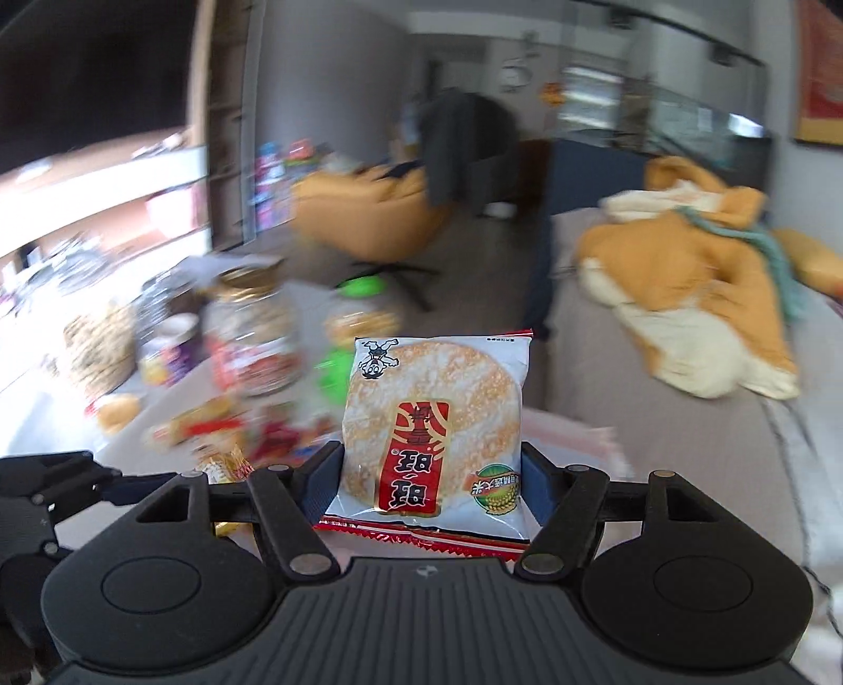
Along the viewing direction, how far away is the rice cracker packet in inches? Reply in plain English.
Maybe 4.8 inches.
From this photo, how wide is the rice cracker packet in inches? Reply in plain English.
Approximately 2.2 inches.
